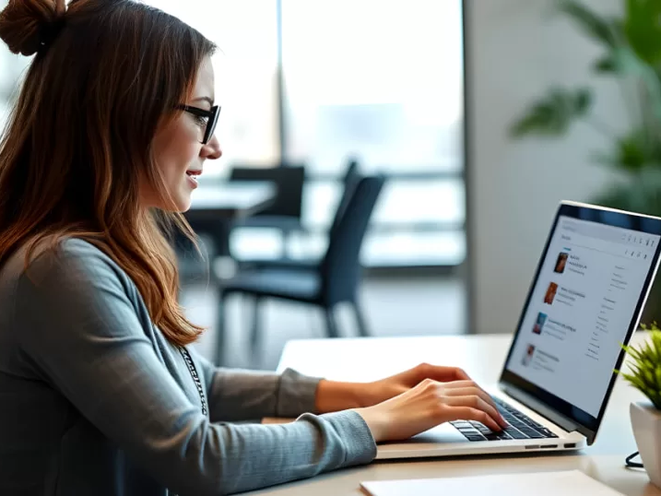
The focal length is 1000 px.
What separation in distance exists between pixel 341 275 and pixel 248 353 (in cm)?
124

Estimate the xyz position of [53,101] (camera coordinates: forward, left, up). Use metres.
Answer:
(1.22, 0.34, 0.18)

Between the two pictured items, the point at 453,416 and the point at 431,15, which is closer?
the point at 453,416

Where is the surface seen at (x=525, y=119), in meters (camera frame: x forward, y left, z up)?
(3.77, -0.74, 0.49)

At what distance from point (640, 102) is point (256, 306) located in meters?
1.99

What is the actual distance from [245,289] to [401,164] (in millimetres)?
3682

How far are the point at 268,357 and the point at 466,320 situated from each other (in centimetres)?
136

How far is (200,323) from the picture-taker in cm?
616

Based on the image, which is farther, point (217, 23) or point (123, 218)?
point (217, 23)

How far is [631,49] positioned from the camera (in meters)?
3.55

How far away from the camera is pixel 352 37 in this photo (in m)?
7.33

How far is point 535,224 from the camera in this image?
3910 mm

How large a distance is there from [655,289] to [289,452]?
9.28ft

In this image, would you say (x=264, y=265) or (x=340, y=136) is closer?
(x=264, y=265)

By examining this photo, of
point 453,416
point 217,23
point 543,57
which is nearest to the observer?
point 453,416

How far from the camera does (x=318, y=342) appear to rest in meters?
1.89

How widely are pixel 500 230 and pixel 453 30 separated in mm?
3768

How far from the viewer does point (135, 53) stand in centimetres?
122

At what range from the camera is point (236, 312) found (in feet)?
21.5

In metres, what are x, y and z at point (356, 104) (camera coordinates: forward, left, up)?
(7.51, -0.19, 1.08)

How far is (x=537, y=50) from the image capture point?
3826 mm

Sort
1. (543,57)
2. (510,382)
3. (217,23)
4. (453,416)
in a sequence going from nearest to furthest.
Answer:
(453,416) → (510,382) → (543,57) → (217,23)

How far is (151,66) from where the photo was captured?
123 centimetres
